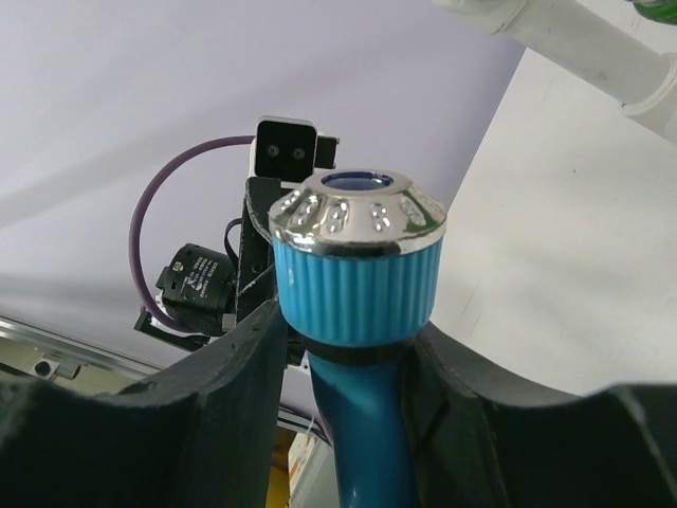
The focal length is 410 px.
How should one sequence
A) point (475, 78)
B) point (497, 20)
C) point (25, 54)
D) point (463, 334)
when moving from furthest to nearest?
point (475, 78)
point (25, 54)
point (463, 334)
point (497, 20)

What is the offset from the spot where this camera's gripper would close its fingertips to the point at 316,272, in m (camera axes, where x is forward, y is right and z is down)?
(-0.061, -0.004, -0.015)

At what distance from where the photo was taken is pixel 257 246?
0.797ft

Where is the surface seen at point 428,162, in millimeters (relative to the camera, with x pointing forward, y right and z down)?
(859, 186, -202)

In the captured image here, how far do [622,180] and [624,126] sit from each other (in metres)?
0.07

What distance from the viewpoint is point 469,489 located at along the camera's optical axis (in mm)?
66

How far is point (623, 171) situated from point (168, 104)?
0.71 metres

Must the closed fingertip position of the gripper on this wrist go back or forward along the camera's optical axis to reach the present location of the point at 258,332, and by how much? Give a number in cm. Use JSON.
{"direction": "back", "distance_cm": 4.3}

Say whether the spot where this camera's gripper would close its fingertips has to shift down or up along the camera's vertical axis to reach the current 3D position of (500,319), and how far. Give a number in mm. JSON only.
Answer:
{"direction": "down", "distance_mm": 57}

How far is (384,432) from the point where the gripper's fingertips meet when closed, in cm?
5.3

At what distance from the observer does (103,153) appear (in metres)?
0.74

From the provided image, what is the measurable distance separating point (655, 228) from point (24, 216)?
92.7 centimetres

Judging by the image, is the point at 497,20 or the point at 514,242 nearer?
the point at 497,20

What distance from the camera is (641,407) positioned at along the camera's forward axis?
0.03 meters

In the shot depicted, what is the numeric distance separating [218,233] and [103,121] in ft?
0.92

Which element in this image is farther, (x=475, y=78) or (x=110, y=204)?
(x=475, y=78)

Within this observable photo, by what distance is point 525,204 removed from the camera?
56.3 cm

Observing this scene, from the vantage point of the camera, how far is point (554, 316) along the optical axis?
0.43 meters

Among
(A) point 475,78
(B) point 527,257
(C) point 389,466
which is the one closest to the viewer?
(C) point 389,466

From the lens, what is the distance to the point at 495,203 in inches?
25.18

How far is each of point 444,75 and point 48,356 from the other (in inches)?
36.71

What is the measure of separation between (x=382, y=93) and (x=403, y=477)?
2.659 ft

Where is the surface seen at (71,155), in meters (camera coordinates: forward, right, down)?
(0.732, -0.481, -0.187)

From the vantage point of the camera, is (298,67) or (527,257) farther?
(298,67)

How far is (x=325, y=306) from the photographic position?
3.60 inches

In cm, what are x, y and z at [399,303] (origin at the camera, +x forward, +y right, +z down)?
(9.3, 1.3, 1.0)

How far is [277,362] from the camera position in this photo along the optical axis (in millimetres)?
129
